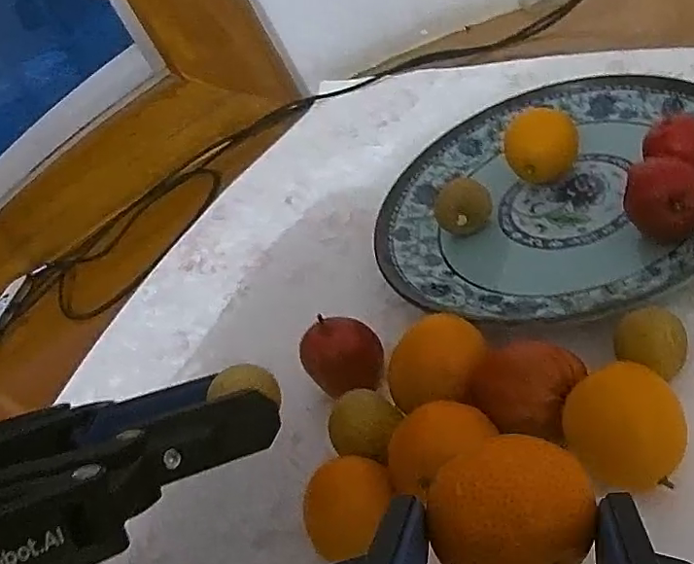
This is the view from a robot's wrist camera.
[request] Given point column 603, row 116 and point column 299, row 52, return the one closer to the camera. Answer in a sentence.
[reply] In this photo, of point column 603, row 116 and point column 299, row 52, the one closer to the camera is point column 603, row 116.
[request] Between point column 468, row 458 and point column 9, row 388, which is further from where the shot was taken? Answer in a sentence.
[reply] Between point column 9, row 388 and point column 468, row 458, the greater distance from the camera belongs to point column 9, row 388.
[request] Check the photo: how much farther is point column 38, row 324 than point column 108, row 535? Answer in a sentence.
[reply] The depth of point column 38, row 324 exceeds that of point column 108, row 535 by 0.424 m.
[request] In the actual world, point column 299, row 52 is how far from point column 108, row 535? Answer in a sentence.
[reply] As the crow flies, point column 299, row 52 to point column 108, row 535 is 0.506 m.
